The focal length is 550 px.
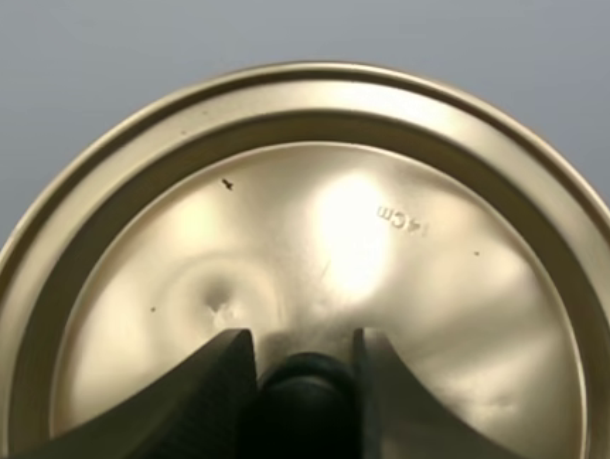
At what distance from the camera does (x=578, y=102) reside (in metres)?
0.402

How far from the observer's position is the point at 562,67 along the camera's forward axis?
0.392m

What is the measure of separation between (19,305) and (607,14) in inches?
16.14

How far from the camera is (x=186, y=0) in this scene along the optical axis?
0.380 m

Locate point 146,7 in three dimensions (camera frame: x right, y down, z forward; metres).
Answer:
(-0.107, -0.151, 0.382)

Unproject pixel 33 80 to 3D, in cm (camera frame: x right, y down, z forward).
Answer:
(-18.9, -10.5, 40.2)

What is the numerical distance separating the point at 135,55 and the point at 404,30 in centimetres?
19.0

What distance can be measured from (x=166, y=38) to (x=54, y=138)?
0.112 metres

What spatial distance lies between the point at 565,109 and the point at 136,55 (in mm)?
320

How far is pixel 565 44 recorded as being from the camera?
0.385 m

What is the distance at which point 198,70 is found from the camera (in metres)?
0.399

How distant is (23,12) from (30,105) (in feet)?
0.208

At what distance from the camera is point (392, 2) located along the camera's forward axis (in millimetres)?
379

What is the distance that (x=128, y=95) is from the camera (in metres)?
0.406

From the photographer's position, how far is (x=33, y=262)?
156mm

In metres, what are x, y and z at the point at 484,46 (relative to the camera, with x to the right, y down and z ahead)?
(0.132, -0.135, 0.389)

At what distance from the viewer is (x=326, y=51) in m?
0.394

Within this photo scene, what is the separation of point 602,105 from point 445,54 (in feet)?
0.434
